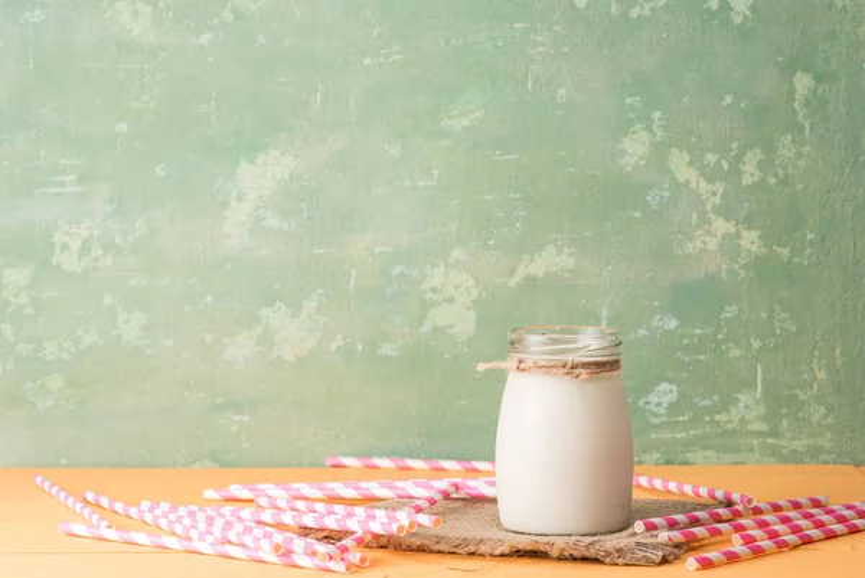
Question: Give me the depth of the glass jar.
(A) 131.0 cm
(B) 86.7 cm
Answer: (B)

Question: How wide does the hand have to open to take the glass jar?
(A) 6.6 cm
(B) 10.5 cm
Answer: (A)

Question: distance from camera to the burlap cloth?
(A) 86.1 cm
(B) 44.3 cm
Answer: (A)

Question: If you measured straight from the glass jar at (x=564, y=434) to the burlap cloth at (x=503, y=542) with a ruler, what would you get?
(A) 6.1 cm
(B) 3.3 cm
Answer: (A)

Question: need width of the pink striped straw at (x=196, y=547)
Answer in cm.
Answer: 0.6 cm

Question: Determine the distance from the twine around jar neck at (x=557, y=366) to the pink striped straw at (x=196, y=547).
(A) 20.0 cm
(B) 39.7 cm
(C) 155.3 cm
(D) 78.5 cm
Answer: (A)

Question: Camera distance of the twine around jar neck at (x=557, y=366)?
(A) 42.5 cm
(B) 179.4 cm
(C) 87.3 cm
(D) 20.7 cm
Answer: (C)

Question: Estimate the actual length of the glass jar.
(A) 4.8 cm
(B) 10.3 cm
Answer: (B)

